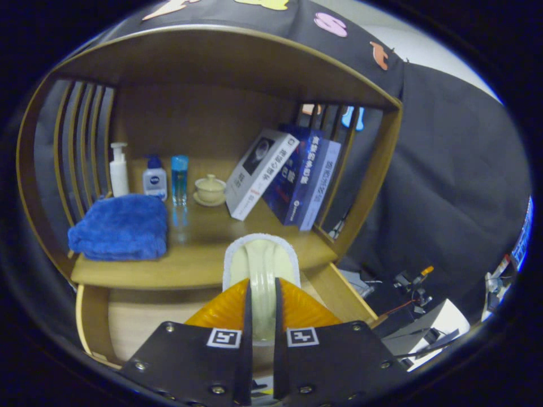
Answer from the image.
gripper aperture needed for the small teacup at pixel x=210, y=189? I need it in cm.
6.7 cm

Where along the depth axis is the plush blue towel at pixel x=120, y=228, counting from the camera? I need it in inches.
8.8 in

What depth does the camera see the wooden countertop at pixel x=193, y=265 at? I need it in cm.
27.5 cm

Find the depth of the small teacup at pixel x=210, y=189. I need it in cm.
41.6 cm

